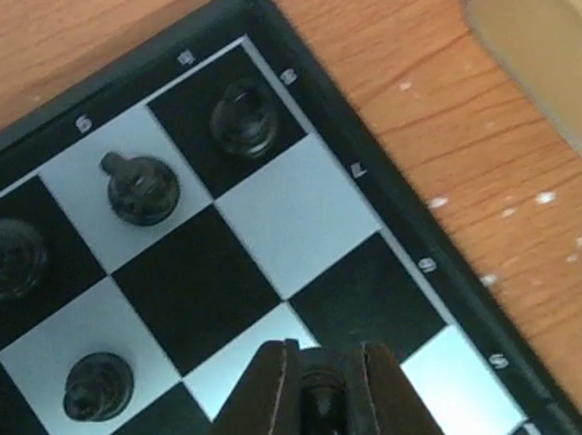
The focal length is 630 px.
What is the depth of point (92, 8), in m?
0.186
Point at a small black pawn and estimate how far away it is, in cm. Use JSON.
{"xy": [98, 392], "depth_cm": 14.1}
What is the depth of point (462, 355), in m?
0.166
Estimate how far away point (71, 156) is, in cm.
16.0
